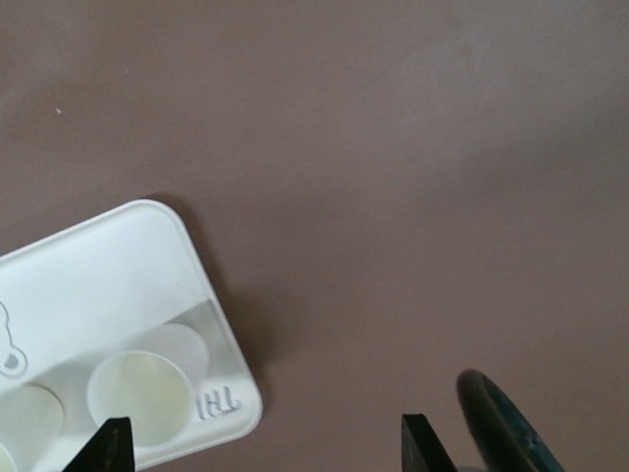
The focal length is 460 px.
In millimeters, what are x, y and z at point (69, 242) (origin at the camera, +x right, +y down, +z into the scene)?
(-204, 5, 370)

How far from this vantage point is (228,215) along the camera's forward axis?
36.7 centimetres

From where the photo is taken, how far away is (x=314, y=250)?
14.57 inches

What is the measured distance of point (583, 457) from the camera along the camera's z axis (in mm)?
391

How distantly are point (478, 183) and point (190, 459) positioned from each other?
0.35 metres

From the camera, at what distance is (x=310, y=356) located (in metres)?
0.38

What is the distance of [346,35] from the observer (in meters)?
0.34

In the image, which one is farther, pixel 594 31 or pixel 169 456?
pixel 169 456

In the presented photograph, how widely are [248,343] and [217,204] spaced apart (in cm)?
12.1

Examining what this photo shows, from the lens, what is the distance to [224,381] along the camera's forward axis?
0.39m

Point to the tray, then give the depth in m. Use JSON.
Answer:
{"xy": [93, 277], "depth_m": 0.375}

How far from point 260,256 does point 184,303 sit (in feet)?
0.25

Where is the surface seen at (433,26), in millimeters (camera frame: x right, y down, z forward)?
(87, -152, 341)

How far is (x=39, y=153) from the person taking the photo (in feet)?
1.19

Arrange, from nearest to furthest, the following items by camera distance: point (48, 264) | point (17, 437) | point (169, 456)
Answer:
point (17, 437)
point (48, 264)
point (169, 456)

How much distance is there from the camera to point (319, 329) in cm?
38.0

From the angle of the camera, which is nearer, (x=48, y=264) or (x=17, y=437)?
(x=17, y=437)

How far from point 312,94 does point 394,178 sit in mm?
90
